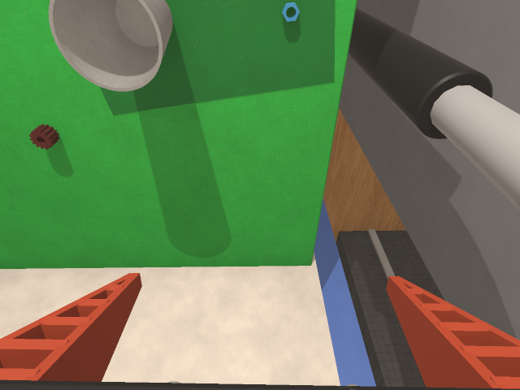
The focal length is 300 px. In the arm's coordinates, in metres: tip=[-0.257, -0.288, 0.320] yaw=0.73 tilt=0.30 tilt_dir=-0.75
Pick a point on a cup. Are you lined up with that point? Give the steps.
Cup: pixel (112, 39)
Spot straight below the gripper: (257, 62)
Error right in the image ≈ -0.152 m
Error up in the image ≈ 0.033 m
Image right, in the arm's axes = (cos(yaw), sin(yaw)) = (cos(0.73), sin(0.73)) = (0.745, 0.667)
Image up, in the arm's axes = (-sin(yaw), cos(yaw)) = (-0.667, 0.745)
Move = error right × image right + error up × image up = -0.152 × (0.745, 0.667) + 0.033 × (-0.667, 0.745) = (-0.135, -0.077) m
Target = tip + move = (-0.257, -0.288) + (-0.135, -0.077) = (-0.392, -0.365) m
Length of the move = √((-0.135)² + (-0.077)²) = 0.155 m
Lined up (within 0.02 m)? 0.155 ≥ 0.02, so no
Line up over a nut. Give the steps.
Nut: pixel (296, 14)
Spot straight below the gripper: (257, 62)
Error right in the image ≈ 0.042 m
Error up in the image ≈ 0.051 m
Image right, in the arm's axes = (cos(yaw), sin(yaw)) = (cos(0.73), sin(0.73)) = (0.745, 0.667)
Image up, in the arm's axes = (-sin(yaw), cos(yaw)) = (-0.667, 0.745)
Move = error right × image right + error up × image up = 0.042 × (0.745, 0.667) + 0.051 × (-0.667, 0.745) = (-0.003, 0.066) m
Target = tip + move = (-0.257, -0.288) + (-0.003, 0.066) = (-0.260, -0.222) m
Length of the move = √((-0.003)² + 0.066²) = 0.066 m
Already lined up (within 0.02 m)? 0.066 ≥ 0.02, so no
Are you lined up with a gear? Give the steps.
Gear: pixel (44, 136)
Spot straight below the gripper: (257, 62)
Error right in the image ≈ -0.283 m
Error up in the image ≈ -0.085 m
Image right, in the arm's axes = (cos(yaw), sin(yaw)) = (cos(0.73), sin(0.73)) = (0.745, 0.667)
Image up, in the arm's axes = (-sin(yaw), cos(yaw)) = (-0.667, 0.745)
Move = error right × image right + error up × image up = -0.283 × (0.745, 0.667) + (-0.085) × (-0.667, 0.745) = (-0.154, -0.252) m
Target = tip + move = (-0.257, -0.288) + (-0.154, -0.252) = (-0.411, -0.540) m
Length of the move = √((-0.154)² + (-0.252)²) = 0.295 m
Lined up (within 0.02 m)? 0.295 ≥ 0.02, so no
